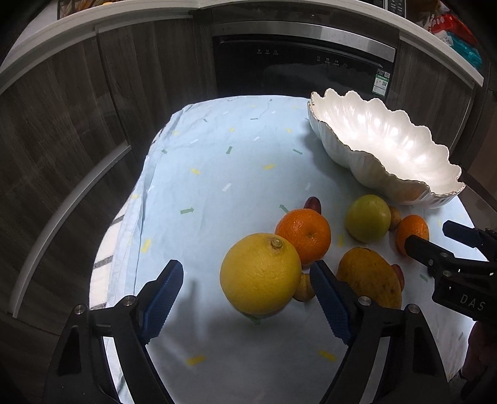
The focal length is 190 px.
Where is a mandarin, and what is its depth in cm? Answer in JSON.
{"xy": [303, 236], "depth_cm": 13.5}
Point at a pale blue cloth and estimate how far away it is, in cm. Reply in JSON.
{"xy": [217, 149], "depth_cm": 25.5}
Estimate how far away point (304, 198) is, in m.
0.203
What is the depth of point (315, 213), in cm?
14.7
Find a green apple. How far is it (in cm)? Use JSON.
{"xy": [368, 218], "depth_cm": 14.4}
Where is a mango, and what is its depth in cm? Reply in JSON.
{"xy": [369, 277], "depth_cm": 11.1}
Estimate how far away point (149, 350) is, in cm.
10.7
